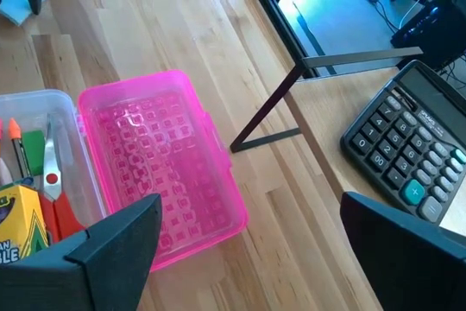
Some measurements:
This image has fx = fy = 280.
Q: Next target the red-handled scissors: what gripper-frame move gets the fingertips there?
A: 0.17 m to the left, 0.10 m down, 0.14 m forward.
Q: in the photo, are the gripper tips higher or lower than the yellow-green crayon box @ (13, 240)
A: Higher.
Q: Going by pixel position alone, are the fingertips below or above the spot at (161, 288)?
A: Above.
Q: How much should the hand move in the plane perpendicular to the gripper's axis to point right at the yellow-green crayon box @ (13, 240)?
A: 0.18 m to the left, 0.08 m down.
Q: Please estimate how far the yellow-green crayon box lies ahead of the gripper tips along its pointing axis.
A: 0.08 m.
